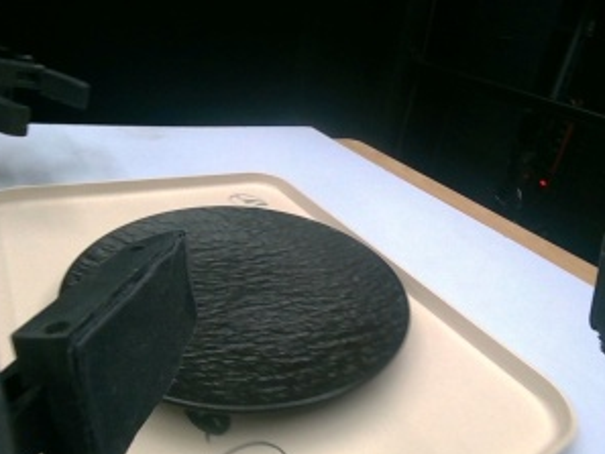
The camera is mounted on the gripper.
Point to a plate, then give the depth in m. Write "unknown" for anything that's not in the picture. (267, 290), 0.302 m
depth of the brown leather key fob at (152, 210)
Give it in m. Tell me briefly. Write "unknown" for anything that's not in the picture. unknown
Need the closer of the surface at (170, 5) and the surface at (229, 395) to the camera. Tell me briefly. The surface at (229, 395), it seems.
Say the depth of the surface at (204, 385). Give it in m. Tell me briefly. Looks like 0.216 m.
